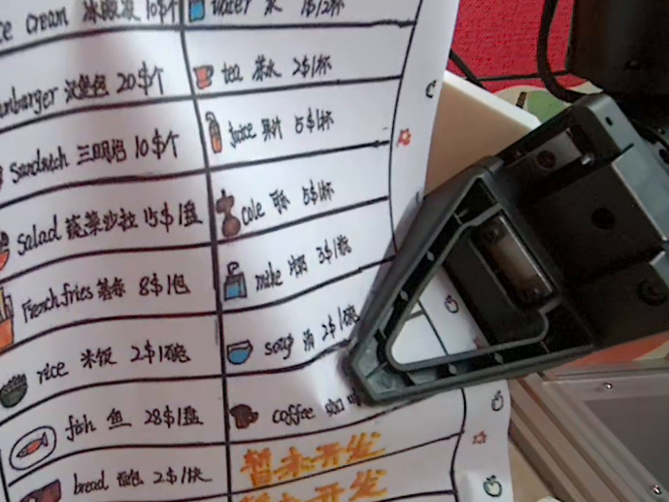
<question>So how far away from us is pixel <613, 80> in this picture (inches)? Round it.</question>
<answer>Approximately 10 in.</answer>
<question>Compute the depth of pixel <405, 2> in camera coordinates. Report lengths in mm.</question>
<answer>Maybe 194 mm.</answer>
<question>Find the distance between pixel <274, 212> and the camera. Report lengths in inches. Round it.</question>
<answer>About 7 in from the camera.</answer>
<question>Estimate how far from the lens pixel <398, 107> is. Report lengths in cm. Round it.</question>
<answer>Estimated at 21 cm.</answer>
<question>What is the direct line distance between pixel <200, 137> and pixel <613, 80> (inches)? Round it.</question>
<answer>Looks like 6 in.</answer>
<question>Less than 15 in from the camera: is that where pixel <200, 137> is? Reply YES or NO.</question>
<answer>YES</answer>
